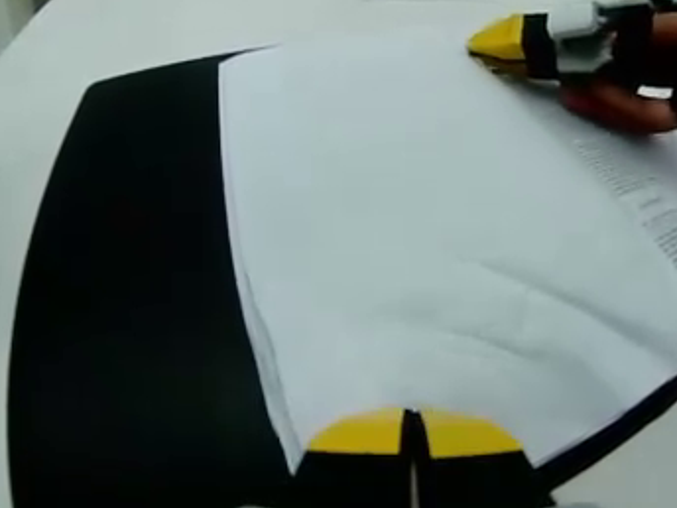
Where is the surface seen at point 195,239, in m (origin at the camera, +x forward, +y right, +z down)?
(0.173, -0.062, -0.005)

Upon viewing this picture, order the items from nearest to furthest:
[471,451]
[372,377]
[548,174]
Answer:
1. [471,451]
2. [372,377]
3. [548,174]

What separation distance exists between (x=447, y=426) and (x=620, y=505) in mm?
80

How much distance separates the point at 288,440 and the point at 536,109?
0.780 feet

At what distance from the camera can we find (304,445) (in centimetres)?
11.9

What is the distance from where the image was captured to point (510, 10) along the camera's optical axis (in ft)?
1.31

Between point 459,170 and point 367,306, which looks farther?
point 459,170

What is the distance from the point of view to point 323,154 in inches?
8.06

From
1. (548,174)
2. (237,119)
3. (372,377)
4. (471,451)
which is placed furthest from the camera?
(237,119)

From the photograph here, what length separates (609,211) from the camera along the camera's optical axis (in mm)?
175

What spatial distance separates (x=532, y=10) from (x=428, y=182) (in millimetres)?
400

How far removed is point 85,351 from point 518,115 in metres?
0.26

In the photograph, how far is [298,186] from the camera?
7.51 inches

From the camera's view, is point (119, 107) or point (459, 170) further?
point (119, 107)

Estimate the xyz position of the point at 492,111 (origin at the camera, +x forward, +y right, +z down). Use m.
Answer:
(0.230, 0.093, -0.087)

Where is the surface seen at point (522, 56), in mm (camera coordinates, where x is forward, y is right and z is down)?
(224, 115, -127)

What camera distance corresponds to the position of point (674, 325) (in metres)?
0.13

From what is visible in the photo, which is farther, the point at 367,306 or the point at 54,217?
the point at 54,217

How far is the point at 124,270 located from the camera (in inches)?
6.35

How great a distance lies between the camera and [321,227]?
0.17m

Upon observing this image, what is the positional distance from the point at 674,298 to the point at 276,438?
174mm

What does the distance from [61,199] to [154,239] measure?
0.07 metres

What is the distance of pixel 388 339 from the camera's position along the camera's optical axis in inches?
5.54
